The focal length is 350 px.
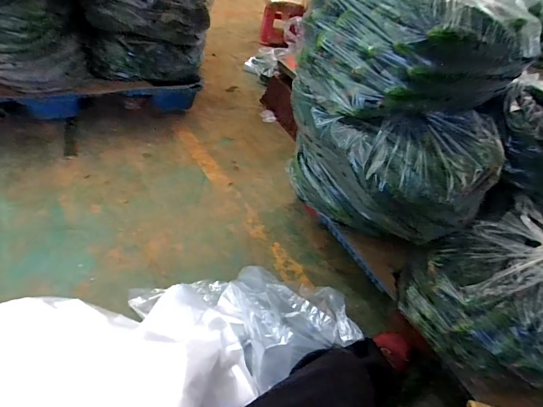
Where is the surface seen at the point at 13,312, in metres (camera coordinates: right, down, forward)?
(-0.536, 0.224, 0.727)

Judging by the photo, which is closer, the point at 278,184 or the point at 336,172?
the point at 336,172

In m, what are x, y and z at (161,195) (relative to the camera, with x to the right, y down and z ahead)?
(-0.387, -0.032, 1.216)

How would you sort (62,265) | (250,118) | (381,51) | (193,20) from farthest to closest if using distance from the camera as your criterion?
(250,118), (193,20), (62,265), (381,51)

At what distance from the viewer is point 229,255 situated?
3.655 feet

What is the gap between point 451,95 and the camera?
0.698m

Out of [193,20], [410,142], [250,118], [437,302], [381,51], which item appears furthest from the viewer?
[250,118]

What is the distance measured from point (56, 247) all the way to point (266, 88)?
4.030 feet

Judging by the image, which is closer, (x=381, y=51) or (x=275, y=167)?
(x=381, y=51)

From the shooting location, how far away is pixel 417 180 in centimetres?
67.5

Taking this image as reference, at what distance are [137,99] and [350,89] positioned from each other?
99.7 cm

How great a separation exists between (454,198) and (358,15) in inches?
15.34

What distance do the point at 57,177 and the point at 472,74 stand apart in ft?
4.141

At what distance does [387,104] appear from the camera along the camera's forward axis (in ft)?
2.205

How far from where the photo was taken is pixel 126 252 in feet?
3.440

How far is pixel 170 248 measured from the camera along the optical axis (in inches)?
42.18

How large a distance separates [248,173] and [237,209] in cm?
22.5

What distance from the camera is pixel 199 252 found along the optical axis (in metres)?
1.087

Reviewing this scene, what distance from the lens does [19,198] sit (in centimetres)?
111.1

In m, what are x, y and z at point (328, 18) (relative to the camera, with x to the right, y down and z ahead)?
(0.115, -0.377, 0.693)

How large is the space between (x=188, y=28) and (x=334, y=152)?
0.904 metres

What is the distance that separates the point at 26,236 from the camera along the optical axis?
1.035 metres

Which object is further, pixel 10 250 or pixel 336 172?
pixel 10 250
